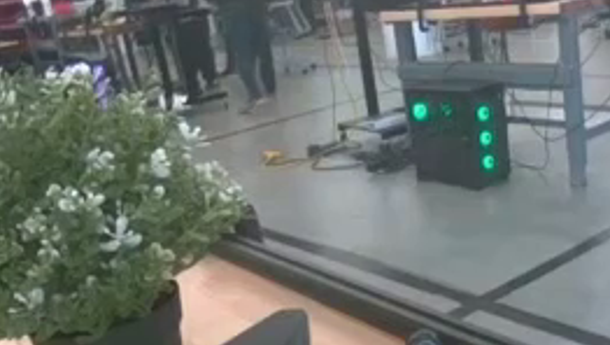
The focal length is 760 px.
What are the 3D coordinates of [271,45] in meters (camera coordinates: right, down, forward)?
(-0.148, -0.636, 3.976)

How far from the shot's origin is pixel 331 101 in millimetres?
3883

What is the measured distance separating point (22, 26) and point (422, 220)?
234.9 cm

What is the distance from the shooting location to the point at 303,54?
3945 millimetres

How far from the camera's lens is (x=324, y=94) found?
3.919 m

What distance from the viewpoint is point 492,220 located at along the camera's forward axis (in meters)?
2.940

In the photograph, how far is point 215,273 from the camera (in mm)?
735

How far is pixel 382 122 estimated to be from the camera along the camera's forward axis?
3580mm

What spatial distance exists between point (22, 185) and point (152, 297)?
0.090 m

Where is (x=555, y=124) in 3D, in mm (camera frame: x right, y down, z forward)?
(1067, -207, 3110)

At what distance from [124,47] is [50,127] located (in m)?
3.917

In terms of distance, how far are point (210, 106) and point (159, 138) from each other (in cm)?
383.0

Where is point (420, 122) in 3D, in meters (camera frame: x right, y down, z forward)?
(0.508, -0.216, 3.265)

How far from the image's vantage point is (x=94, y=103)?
1.403ft

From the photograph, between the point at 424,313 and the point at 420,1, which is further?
the point at 420,1

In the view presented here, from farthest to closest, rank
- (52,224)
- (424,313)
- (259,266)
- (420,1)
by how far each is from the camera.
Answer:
1. (420,1)
2. (259,266)
3. (424,313)
4. (52,224)

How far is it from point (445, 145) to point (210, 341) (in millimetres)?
2708

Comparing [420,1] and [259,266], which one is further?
[420,1]

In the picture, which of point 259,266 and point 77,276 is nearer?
point 77,276

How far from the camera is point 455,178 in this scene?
10.560ft

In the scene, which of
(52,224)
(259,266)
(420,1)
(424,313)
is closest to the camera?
(52,224)

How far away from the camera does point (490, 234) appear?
9.215 feet

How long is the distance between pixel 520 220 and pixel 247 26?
71.53 inches
